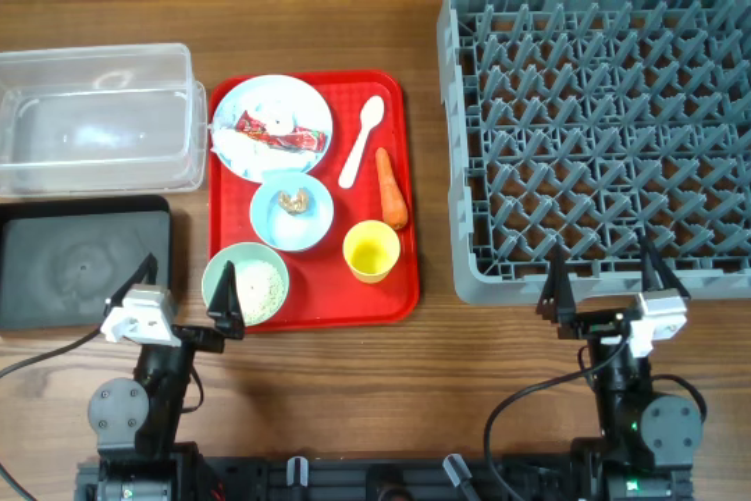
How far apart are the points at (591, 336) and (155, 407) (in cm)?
43.4
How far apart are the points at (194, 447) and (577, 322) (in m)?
0.44
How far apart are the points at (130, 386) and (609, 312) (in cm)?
47.4
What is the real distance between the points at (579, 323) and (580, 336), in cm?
1.3
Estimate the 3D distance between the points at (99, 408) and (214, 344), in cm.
14.6
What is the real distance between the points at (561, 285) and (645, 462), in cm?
18.2
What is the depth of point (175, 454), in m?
0.65
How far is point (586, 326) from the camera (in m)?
0.64
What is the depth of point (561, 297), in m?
0.65
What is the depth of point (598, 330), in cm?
63.9
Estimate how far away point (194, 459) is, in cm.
70.8
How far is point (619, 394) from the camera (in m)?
0.64
